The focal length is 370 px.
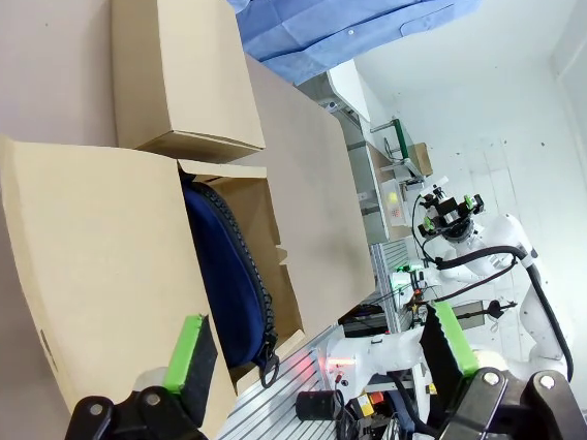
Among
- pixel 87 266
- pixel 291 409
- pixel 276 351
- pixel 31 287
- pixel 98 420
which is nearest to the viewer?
pixel 98 420

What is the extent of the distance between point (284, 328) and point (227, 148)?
25.9cm

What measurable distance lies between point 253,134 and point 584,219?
11.773 ft

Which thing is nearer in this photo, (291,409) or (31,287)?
(31,287)

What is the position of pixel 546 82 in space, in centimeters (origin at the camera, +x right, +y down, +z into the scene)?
(246.7, -136.0, 291.0)

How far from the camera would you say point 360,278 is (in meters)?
1.07

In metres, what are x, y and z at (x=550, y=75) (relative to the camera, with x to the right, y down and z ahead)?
(2.519, -1.428, 2.885)

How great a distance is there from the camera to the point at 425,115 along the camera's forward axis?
3.46m

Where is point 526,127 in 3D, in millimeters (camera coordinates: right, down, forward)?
(2218, -888, 3024)

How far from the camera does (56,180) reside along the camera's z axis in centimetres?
19.8

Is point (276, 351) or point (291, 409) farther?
point (291, 409)

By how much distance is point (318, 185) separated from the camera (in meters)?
0.93

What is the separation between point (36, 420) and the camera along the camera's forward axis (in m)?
0.23

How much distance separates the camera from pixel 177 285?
30.0 cm

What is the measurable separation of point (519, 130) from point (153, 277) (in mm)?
3700

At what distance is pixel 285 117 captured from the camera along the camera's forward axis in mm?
840

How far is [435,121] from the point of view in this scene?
341.6cm

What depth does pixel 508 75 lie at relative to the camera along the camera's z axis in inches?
121.10

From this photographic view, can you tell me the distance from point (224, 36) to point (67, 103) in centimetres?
23.9

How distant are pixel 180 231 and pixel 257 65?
1.838 feet

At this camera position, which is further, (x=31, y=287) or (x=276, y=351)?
(x=276, y=351)

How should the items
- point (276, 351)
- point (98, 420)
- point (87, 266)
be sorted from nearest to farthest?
point (98, 420) → point (87, 266) → point (276, 351)

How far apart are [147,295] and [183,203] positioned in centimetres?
11.2
